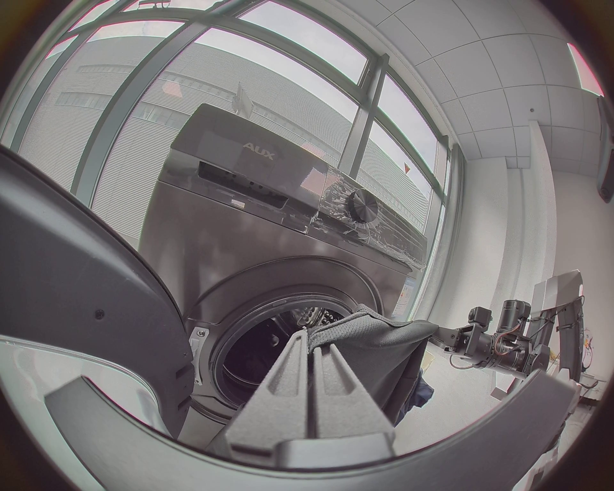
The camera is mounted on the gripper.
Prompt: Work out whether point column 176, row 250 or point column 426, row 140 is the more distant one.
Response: point column 426, row 140

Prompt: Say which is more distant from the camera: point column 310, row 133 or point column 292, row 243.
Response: point column 310, row 133

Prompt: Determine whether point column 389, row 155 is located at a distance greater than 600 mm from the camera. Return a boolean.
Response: true

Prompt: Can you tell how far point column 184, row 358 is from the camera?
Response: 145 mm

